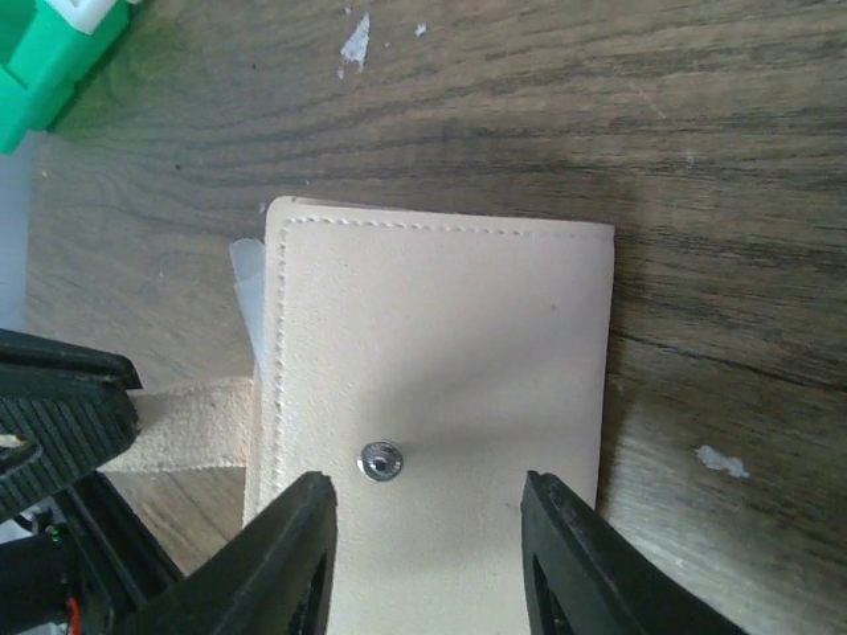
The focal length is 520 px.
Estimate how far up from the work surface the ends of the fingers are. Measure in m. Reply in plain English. The fingertips are 0.046 m off the work surface.
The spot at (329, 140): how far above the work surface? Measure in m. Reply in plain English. The spot at (329, 140) is 0.000 m above the work surface.
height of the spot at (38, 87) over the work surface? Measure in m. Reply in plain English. The spot at (38, 87) is 0.034 m above the work surface.
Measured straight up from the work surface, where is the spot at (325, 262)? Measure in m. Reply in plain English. Relative to the work surface, the height of the spot at (325, 262) is 0.052 m.
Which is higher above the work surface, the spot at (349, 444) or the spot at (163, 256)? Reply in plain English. Of the spot at (349, 444) and the spot at (163, 256), the spot at (349, 444) is higher.
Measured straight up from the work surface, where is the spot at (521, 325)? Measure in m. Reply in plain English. The spot at (521, 325) is 0.022 m above the work surface.
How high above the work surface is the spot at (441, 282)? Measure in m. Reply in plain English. Measured up from the work surface, the spot at (441, 282) is at 0.035 m.
